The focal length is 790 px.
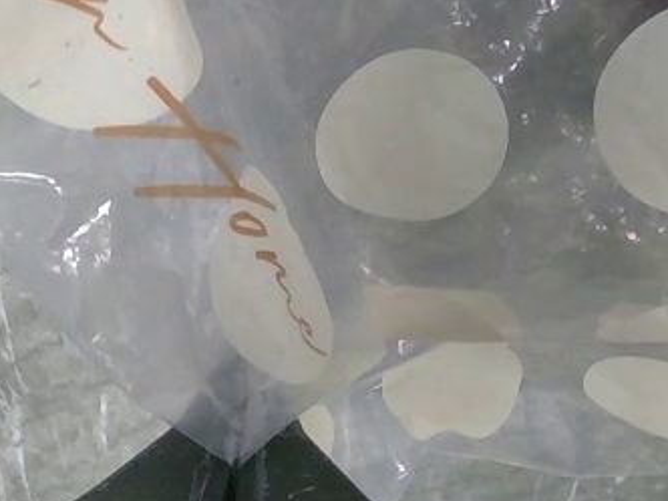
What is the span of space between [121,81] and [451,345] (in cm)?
10.4

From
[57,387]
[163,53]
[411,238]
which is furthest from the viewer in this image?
[57,387]

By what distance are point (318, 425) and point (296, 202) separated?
66 millimetres

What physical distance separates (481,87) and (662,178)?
47 millimetres

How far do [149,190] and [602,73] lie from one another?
4.10 inches

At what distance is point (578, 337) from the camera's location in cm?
20.5

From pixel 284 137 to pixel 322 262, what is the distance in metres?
0.03

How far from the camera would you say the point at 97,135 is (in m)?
0.18

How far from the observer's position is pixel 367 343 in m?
0.20

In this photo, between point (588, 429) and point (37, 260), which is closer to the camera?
point (37, 260)

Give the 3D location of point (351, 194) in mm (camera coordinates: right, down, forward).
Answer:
(4, -13, 187)

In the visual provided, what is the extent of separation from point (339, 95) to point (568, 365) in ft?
0.30

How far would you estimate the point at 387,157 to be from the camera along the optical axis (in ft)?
0.60

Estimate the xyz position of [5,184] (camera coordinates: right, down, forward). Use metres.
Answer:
(-0.079, -0.016, 0.185)

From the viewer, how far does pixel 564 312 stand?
0.20 meters

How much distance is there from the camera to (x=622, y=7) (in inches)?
6.53

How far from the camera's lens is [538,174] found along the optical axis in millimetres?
184

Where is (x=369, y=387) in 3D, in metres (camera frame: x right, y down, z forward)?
(0.009, 0.037, 0.213)

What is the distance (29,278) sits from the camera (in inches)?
7.78

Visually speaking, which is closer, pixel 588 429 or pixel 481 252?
pixel 481 252

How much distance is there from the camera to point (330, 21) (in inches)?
6.65

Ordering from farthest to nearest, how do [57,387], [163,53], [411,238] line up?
[57,387] → [411,238] → [163,53]
